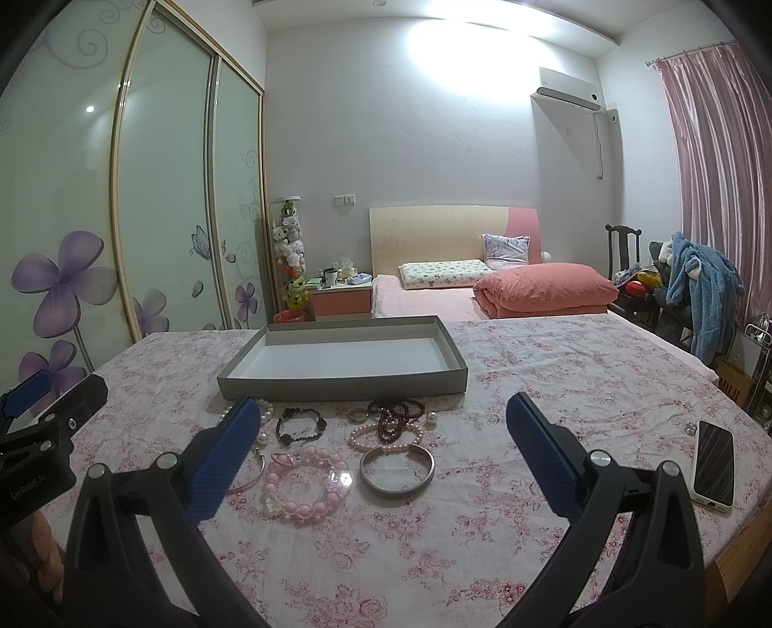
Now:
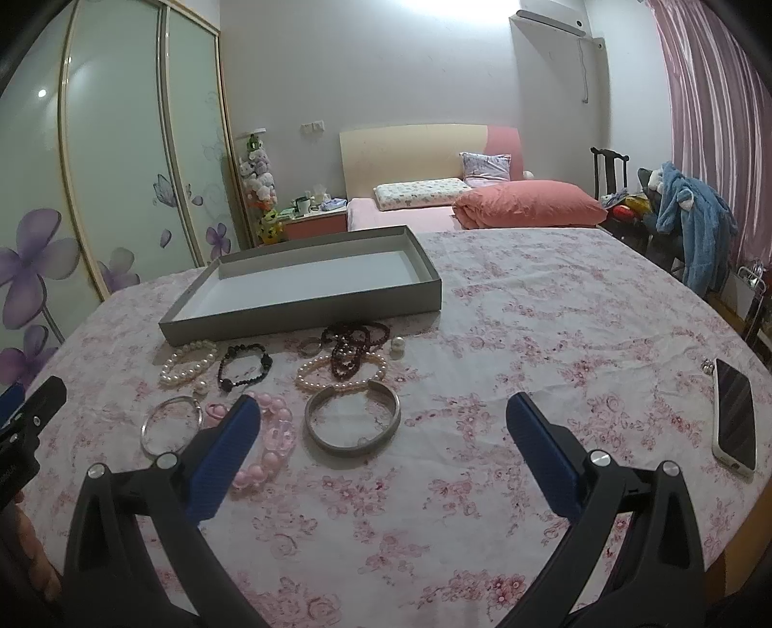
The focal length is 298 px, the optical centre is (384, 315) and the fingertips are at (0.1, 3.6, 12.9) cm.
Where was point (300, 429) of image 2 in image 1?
[355, 478]
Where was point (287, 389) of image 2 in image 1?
[341, 447]
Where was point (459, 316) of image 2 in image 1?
[480, 397]
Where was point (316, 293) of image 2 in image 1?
[361, 372]
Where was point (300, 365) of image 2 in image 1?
[351, 429]
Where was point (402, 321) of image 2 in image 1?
[434, 400]
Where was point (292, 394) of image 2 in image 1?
[345, 452]
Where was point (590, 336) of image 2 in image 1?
[586, 412]
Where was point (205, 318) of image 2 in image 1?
[262, 381]
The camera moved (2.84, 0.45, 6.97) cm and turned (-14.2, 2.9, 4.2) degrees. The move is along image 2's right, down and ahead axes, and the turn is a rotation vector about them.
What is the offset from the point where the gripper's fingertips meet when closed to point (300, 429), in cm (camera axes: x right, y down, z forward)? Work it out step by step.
In image 1: (355, 478)
Lens distortion: too large to triangulate
Estimated depth ~ 19.4 cm
Right of the camera ~ -5.9 cm
Down from the camera ~ 8.1 cm
From the fingertips = (right, down, depth) - fingertips = (-5.9, 8.1, 19.4) - (0.1, 3.6, 12.9) = (-6.0, 4.5, 6.5) cm
Between the fingers? no
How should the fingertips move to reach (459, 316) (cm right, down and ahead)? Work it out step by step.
In image 1: (480, 397)
Lens distortion: small
Without the rotation = (480, 397) rotated by (14.2, -2.9, -4.2) degrees = (464, 314)
Disparity in x = 464 - 459 = 5 px, too small to triangulate
Estimated depth ~ 29.4 cm
Right of the camera ~ 7.6 cm
Down from the camera ~ 0.1 cm
From the fingertips = (right, down, depth) - fingertips = (7.6, 0.1, 29.4) - (0.1, 3.6, 12.9) = (7.5, -3.5, 16.5) cm
Between the fingers? no
